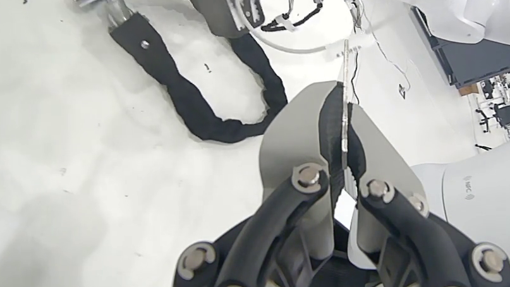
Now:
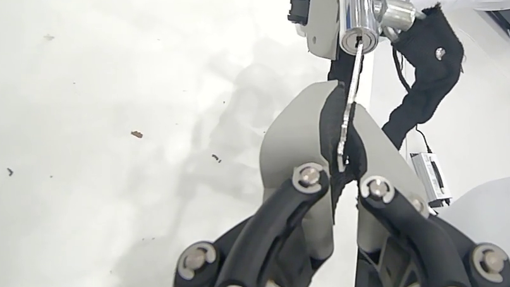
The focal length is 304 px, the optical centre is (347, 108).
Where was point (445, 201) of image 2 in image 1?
hidden
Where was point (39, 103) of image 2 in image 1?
out of view
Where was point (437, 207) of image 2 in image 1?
hidden
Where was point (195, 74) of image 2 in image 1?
out of view
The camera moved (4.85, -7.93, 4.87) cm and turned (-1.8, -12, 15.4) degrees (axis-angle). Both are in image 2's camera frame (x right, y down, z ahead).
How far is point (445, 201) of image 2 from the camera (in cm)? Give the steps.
Match in image 1: hidden, so can't triangulate
Estimated depth ≈ 153.8 cm
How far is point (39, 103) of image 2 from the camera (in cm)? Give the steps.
Match in image 1: out of view, so can't triangulate
Estimated depth ≈ 26.1 cm
